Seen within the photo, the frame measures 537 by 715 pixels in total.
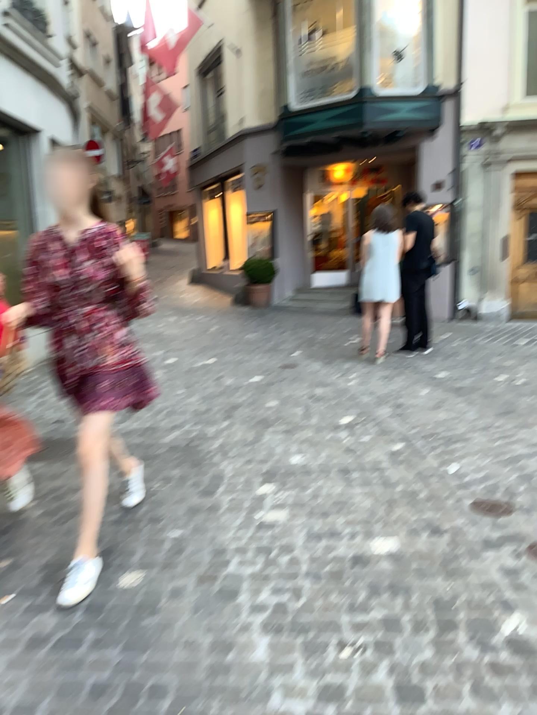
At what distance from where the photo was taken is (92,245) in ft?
8.25

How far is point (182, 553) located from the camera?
2562 mm

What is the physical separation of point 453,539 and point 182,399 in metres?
2.76

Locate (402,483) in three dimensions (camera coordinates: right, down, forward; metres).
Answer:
(0.73, 0.72, 3.21)

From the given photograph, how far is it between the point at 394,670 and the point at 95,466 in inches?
59.9

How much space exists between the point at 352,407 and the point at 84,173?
2.88 m

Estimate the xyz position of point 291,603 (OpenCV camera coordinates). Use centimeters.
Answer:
(9, 93, 219)

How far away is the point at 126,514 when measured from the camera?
294cm

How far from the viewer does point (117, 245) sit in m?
2.50

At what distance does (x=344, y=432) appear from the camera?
408 cm

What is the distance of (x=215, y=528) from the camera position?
2781 mm

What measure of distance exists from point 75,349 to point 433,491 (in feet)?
6.26

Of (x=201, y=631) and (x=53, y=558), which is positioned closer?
(x=201, y=631)

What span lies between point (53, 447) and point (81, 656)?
1.98 metres

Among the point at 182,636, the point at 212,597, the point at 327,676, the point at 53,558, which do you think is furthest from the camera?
the point at 53,558

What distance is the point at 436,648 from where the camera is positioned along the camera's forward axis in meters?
1.94

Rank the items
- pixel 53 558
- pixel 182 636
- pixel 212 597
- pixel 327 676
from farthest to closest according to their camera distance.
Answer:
1. pixel 53 558
2. pixel 212 597
3. pixel 182 636
4. pixel 327 676

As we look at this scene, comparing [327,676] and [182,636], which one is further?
[182,636]

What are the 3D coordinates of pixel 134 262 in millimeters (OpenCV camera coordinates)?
(-557, -365, 2508)

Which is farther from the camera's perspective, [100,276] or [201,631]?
[100,276]

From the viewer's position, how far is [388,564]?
7.96 feet

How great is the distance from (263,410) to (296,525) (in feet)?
6.09

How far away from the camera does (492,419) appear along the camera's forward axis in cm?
425
